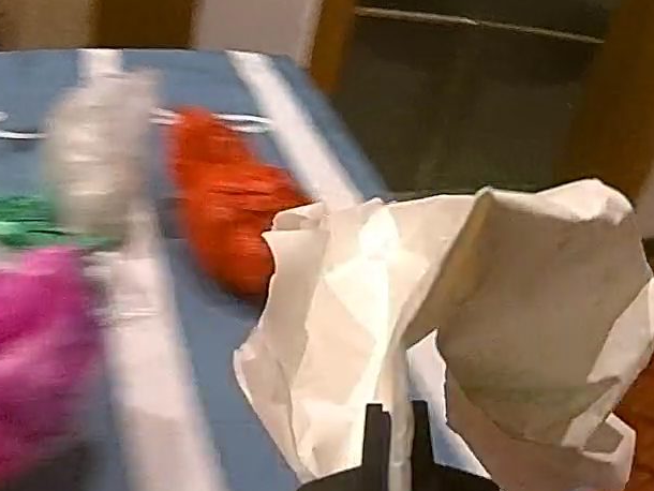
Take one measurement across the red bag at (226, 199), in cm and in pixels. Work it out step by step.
True size ≈ 5.3 cm
Edges: (191, 243), (258, 160)
Apparent size = √((258 - 191)² + (243 - 160)²) = 107 px
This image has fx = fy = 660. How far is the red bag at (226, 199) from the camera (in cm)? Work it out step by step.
Distance from the camera = focal length · true size / apparent size = 660 · 5.3 / 107 = 32.7 cm
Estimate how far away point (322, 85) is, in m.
1.109
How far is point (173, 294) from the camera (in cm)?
30.3
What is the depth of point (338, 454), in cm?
10.6
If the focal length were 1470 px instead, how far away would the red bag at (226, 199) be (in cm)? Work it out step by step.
Distance from the camera = focal length · true size / apparent size = 1470 · 5.3 / 107 = 72.8 cm
